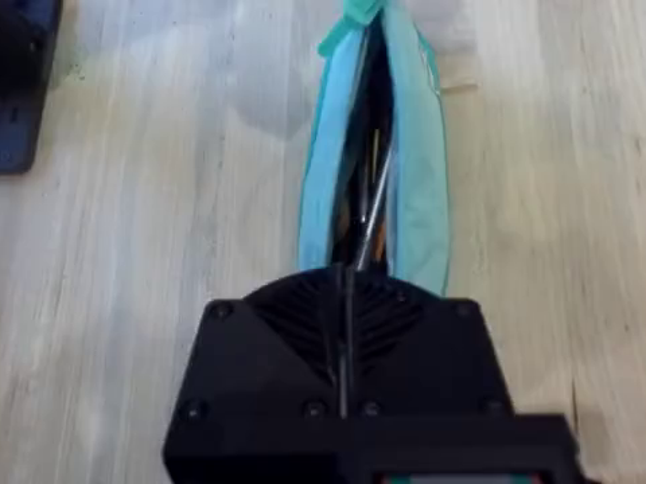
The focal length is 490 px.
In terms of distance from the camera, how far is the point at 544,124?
0.330 metres

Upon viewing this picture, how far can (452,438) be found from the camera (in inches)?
4.00

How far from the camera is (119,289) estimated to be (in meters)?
0.348

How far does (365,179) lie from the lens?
0.301m

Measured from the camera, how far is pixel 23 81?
39.0cm

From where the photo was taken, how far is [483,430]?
10.3 centimetres

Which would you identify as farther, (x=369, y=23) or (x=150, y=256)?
(x=150, y=256)

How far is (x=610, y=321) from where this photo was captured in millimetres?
295

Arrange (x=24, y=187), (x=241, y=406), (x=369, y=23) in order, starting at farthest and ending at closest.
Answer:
1. (x=24, y=187)
2. (x=369, y=23)
3. (x=241, y=406)

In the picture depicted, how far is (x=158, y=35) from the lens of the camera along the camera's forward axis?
0.395 meters

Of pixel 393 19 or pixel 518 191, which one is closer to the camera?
pixel 393 19

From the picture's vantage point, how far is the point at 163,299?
341mm

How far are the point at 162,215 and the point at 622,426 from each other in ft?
1.062

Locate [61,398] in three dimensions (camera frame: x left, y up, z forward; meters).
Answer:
(0.174, -0.105, 0.335)

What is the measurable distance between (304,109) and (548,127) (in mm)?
171

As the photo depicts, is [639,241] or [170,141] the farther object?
[170,141]

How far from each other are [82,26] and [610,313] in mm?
449

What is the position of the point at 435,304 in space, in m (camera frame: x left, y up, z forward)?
(-0.036, -0.020, 0.157)

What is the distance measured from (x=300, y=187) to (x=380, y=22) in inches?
4.90

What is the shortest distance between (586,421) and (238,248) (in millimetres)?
241

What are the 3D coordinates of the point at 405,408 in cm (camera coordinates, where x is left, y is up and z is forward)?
(-2.1, -4.2, 12.4)

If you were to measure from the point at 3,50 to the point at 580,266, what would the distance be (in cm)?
43.2

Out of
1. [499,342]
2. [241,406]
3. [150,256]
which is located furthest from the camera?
[150,256]
